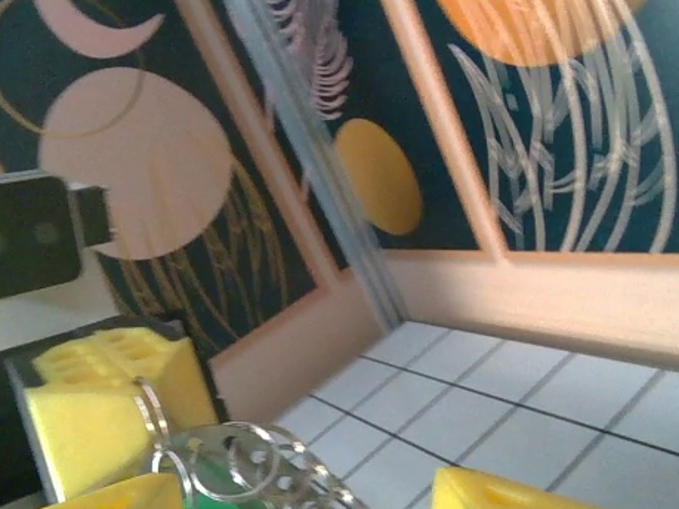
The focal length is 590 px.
Input: Distance of the point at (x=598, y=132) from the lens?
A. 548 mm
B. 1132 mm
Output: A
Input: Depth to the point at (x=93, y=292), please.
A. 319 mm
B. 225 mm
Output: B
Input: Now find how far the point at (x=672, y=104) is from the point at (x=351, y=178).
A. 1613 mm
B. 2959 mm
C. 880 mm
D. 480 mm
Output: D
Input: For the point at (x=351, y=178) and the point at (x=463, y=113), whose distance to the camera is larger?
A. the point at (x=463, y=113)
B. the point at (x=351, y=178)
Output: B
Input: Who's farther from the camera here, the point at (x=672, y=104) or the point at (x=407, y=116)?
A. the point at (x=672, y=104)
B. the point at (x=407, y=116)
Output: B
Input: depth from camera for the point at (x=490, y=394)
A. 310 mm
B. 3049 mm
C. 1423 mm
D. 664 mm
Output: D
Input: Give me the direct distance from the point at (x=598, y=132) to the point at (x=93, y=292).
A. 478 mm
B. 1644 mm
C. 721 mm
D. 1089 mm
Output: A
